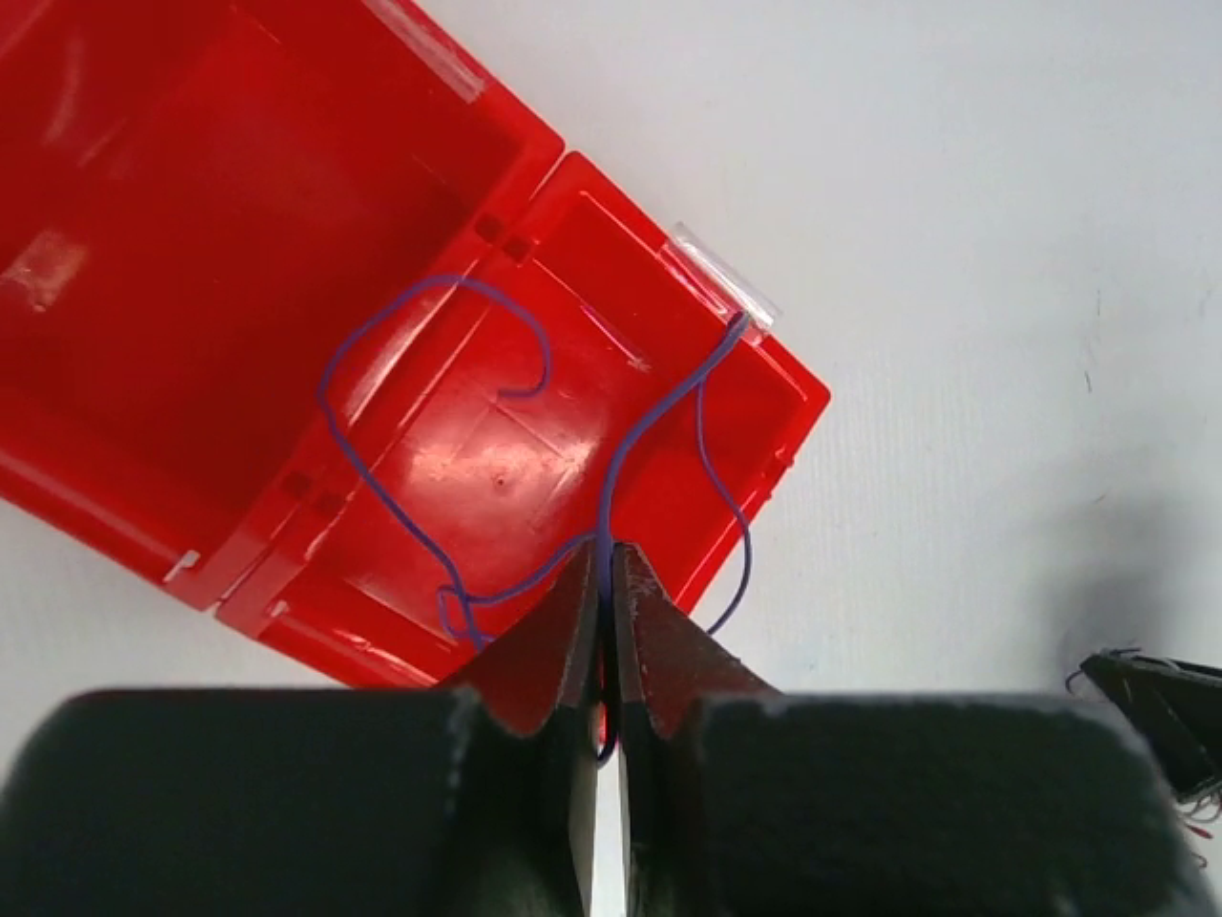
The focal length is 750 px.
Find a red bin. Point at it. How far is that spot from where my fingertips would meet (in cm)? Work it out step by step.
Where the fingertips would meet: at (607, 556), depth: about 14.9 cm
Red bin: at (251, 251), depth: about 25.4 cm
Ahead = object depth - fingertip depth = 25.4 - 14.9 = 10.5 cm
Right of the fingertips: about -12.3 cm
Down from the fingertips: about -9.2 cm
Straight-line distance = sqrt(ahead^2 + right^2 + down^2) = sqrt(10.5^2 + (-12.3)^2 + (-9.2)^2) = 18.6 cm
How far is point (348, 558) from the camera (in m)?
0.276
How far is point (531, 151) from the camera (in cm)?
21.1
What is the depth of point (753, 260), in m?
0.329
